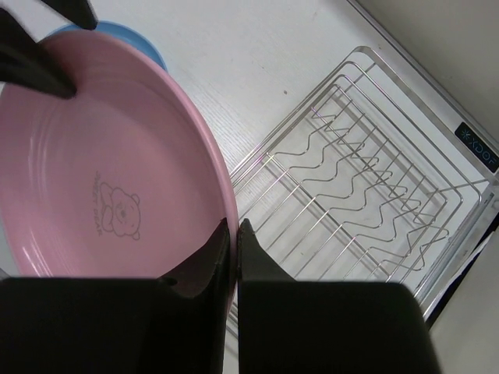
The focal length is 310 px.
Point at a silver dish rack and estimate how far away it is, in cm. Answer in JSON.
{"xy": [359, 190], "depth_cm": 50.8}
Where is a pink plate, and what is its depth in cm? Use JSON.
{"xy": [117, 187], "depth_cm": 19.1}
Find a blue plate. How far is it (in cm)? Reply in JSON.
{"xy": [120, 31], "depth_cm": 45.9}
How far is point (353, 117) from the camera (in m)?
0.52
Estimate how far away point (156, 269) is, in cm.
18.5
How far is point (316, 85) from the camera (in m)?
0.52
